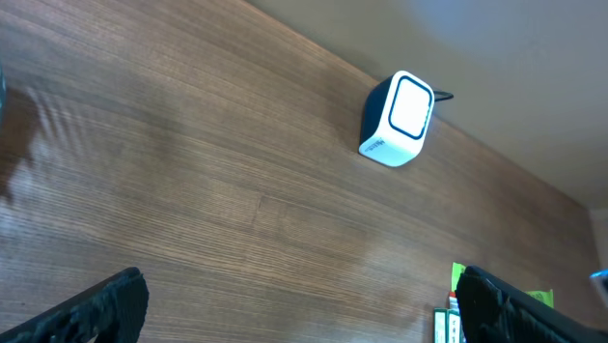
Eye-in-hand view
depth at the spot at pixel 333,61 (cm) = 52.8
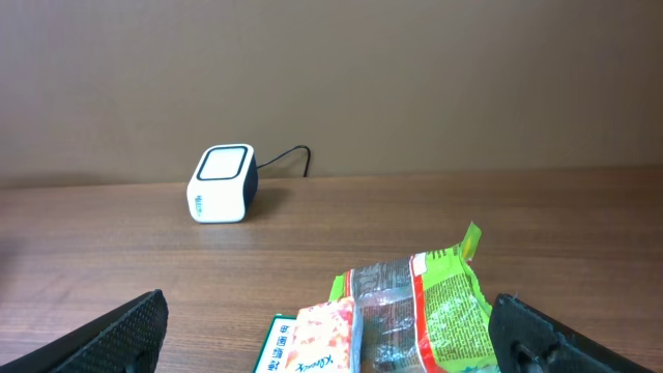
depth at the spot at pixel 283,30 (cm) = 54.3
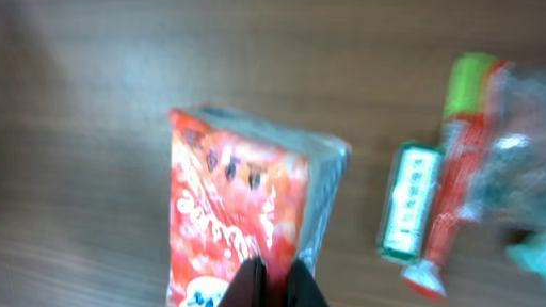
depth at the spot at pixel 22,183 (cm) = 40.6
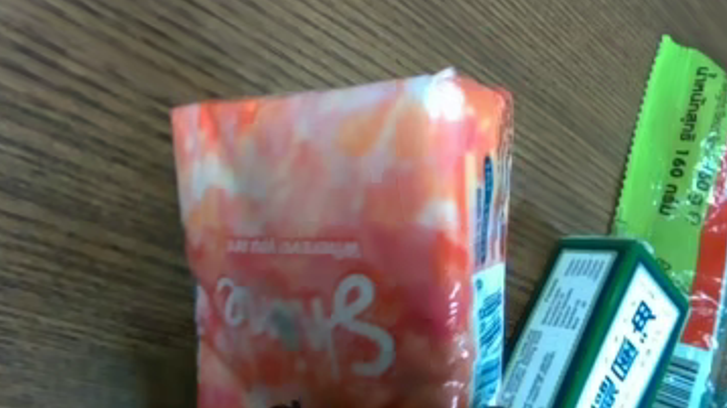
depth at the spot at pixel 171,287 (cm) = 12.1
